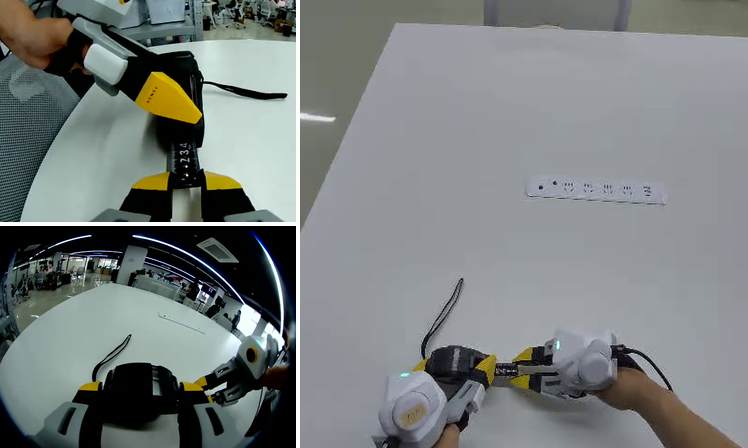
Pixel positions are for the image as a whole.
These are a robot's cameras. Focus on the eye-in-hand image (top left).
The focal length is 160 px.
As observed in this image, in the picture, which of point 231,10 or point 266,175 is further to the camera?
point 231,10

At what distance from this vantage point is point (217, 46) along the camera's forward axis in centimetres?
40.1

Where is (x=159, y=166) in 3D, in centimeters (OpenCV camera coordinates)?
(1.0, 5.7, 16.1)

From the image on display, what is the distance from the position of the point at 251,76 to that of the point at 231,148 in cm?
17.6

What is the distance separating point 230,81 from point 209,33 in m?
3.78

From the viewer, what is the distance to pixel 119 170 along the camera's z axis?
167 mm

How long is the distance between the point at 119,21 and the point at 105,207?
8.07 inches

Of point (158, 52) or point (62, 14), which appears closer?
point (62, 14)

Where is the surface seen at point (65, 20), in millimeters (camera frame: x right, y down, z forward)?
(-89, -84, 129)

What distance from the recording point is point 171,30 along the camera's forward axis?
0.88 m

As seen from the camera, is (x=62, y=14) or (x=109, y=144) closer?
(x=62, y=14)

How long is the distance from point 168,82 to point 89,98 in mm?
231

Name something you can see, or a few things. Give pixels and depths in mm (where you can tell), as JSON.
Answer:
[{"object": "case", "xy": [192, 69], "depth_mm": 142}, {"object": "mesh chair", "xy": [11, 137]}]

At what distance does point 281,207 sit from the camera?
85mm

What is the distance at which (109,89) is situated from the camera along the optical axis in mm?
150

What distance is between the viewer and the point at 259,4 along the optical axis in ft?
10.68

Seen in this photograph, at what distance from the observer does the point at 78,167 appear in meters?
0.18

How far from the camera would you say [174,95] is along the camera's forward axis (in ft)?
0.41
